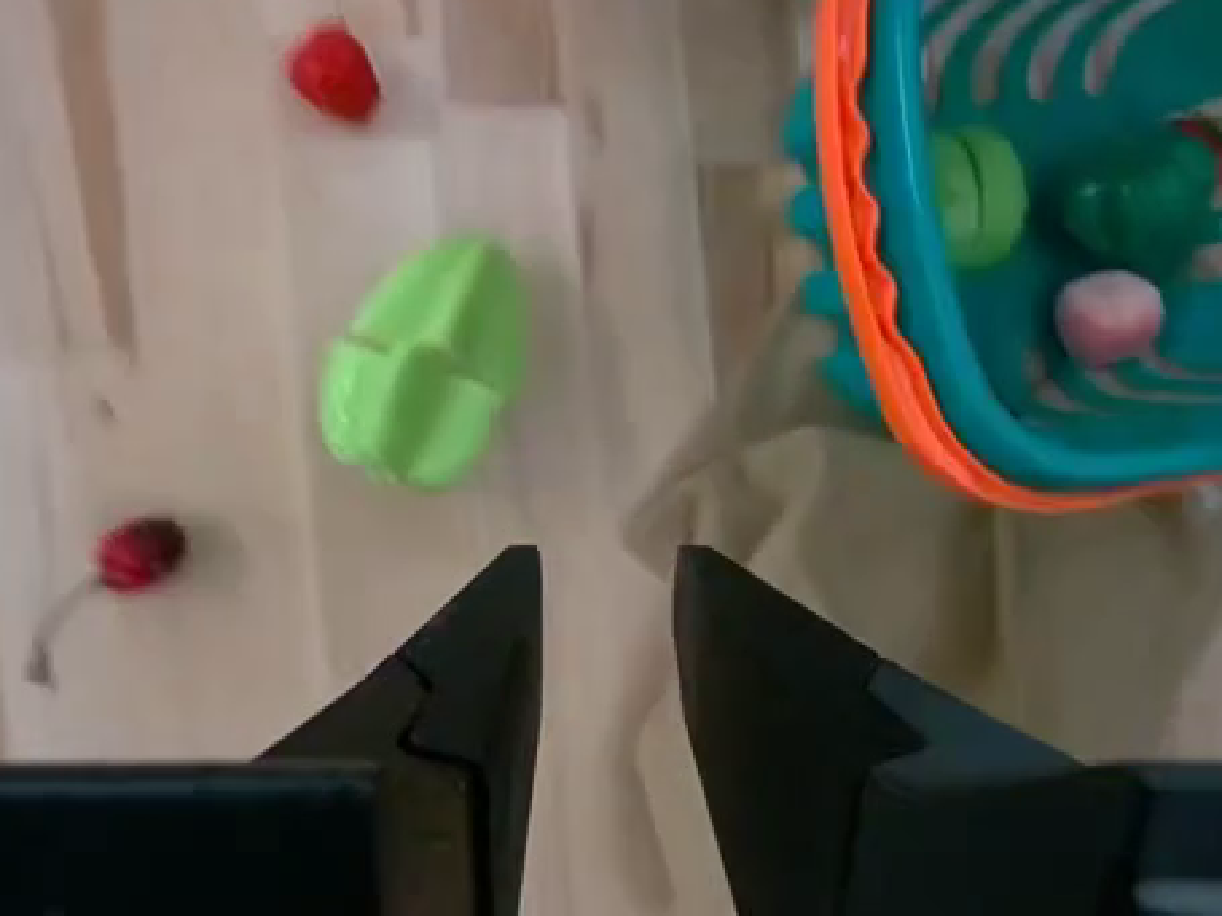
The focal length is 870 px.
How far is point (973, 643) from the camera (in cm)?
28.5
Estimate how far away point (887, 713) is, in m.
0.065
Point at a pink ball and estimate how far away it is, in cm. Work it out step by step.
Position in the image: (1107, 302)
Endpoints: (1109, 269), (1109, 363)
Span in pixels = 363 - 269 = 94 px
Real span ≈ 3.3 cm
Depth = focal length · real span / span in pixels = 870 · 3.3 / 94 = 30.5 cm
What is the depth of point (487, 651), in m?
0.076
